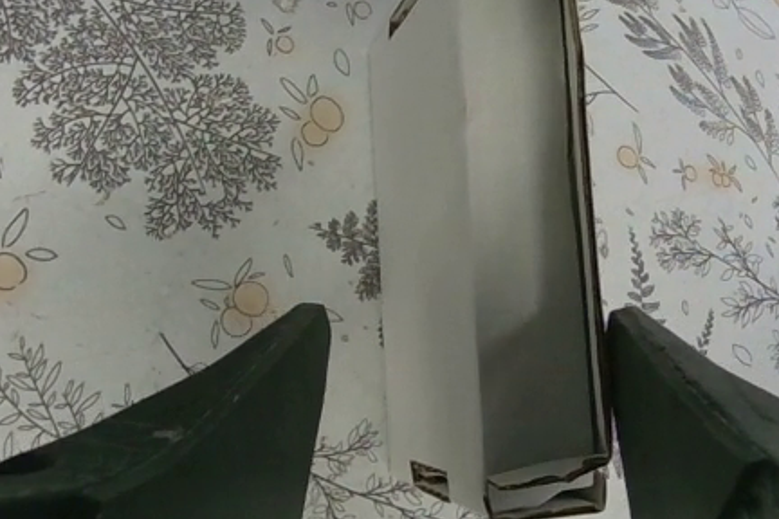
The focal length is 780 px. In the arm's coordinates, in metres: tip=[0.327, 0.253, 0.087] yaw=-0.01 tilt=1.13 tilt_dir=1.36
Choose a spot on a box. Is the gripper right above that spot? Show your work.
Box: at (485, 220)
Going straight down, the gripper lands at: (352, 350)
Offset right in the picture ≈ 0.008 m
Offset up in the picture ≈ 0.022 m
Picture right, in the arm's axes = (cos(yaw), sin(yaw)) = (cos(-0.01), sin(-0.01)) = (1.000, -0.010)
Picture up, in the arm's axes = (-sin(yaw), cos(yaw)) = (0.010, 1.000)
Move = offset right * picture right + offset up * picture up = 0.008 * (1.000, -0.010) + 0.022 * (0.010, 1.000) = (0.008, 0.022) m
New position = tip + move = (0.327, 0.253) + (0.008, 0.022) = (0.335, 0.275) m
Distance to move = sqrt(0.008^2 + 0.022^2) = 0.023 m
Lined up (within 0.02 m)? 0.023 >= 0.02, so no
